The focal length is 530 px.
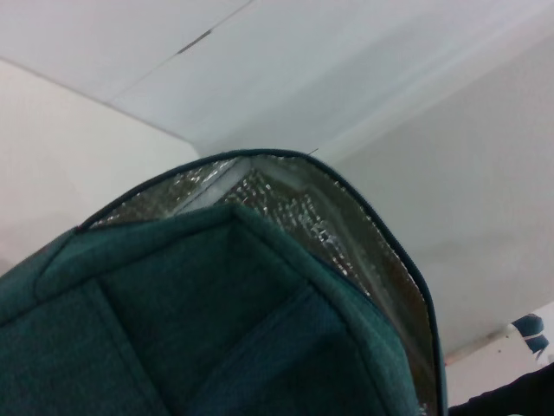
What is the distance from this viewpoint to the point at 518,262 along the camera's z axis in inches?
56.70

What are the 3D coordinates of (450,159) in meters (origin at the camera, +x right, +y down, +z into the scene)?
(0.471, -0.133, 1.397)

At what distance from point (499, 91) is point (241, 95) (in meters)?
0.875

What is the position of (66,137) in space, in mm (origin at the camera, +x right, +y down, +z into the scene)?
(-187, -67, 484)

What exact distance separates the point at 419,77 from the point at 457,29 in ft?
0.568

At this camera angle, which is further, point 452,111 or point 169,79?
point 452,111

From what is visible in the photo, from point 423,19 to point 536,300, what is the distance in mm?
973

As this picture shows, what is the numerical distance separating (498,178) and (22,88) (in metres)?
1.234

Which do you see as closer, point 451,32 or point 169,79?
point 169,79

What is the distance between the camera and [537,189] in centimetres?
138.5

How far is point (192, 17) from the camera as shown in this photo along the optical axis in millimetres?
521

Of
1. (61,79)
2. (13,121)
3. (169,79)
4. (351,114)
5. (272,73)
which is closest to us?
(13,121)

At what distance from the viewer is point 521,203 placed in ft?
4.587

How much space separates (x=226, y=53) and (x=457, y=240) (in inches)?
40.49

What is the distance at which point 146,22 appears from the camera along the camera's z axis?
49.3 centimetres

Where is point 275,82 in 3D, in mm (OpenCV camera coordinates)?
(6, -185, 765)

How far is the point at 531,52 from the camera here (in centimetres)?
132.1

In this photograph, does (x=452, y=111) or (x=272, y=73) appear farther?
(x=452, y=111)

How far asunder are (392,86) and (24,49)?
75.6cm

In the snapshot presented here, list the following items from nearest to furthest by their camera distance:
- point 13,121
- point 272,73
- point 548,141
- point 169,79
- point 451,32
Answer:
1. point 13,121
2. point 169,79
3. point 272,73
4. point 451,32
5. point 548,141

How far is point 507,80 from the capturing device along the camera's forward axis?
52.83 inches

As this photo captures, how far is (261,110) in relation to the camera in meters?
0.838

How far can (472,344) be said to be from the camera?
158.3cm
